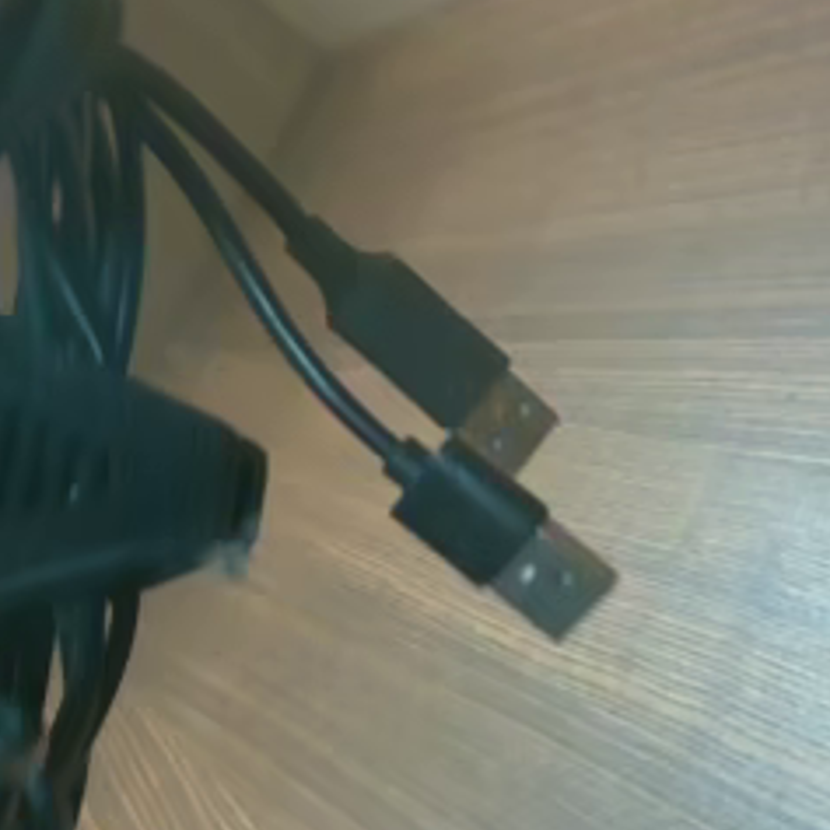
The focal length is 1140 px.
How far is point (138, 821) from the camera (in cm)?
60.6
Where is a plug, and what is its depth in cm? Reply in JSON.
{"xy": [471, 513], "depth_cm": 14.6}
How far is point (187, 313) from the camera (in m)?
0.917
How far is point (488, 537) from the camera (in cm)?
14.6
